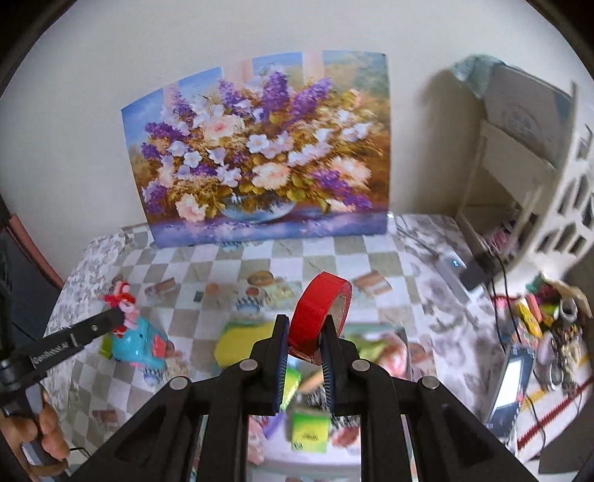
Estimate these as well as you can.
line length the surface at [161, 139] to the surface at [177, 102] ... 3.6 in
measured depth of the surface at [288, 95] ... 14.5 in
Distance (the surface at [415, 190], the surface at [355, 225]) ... 7.8 in
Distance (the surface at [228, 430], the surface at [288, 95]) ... 18.0 in
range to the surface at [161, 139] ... 16.2 in
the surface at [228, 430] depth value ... 1.6 in
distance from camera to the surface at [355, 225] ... 19.2 in
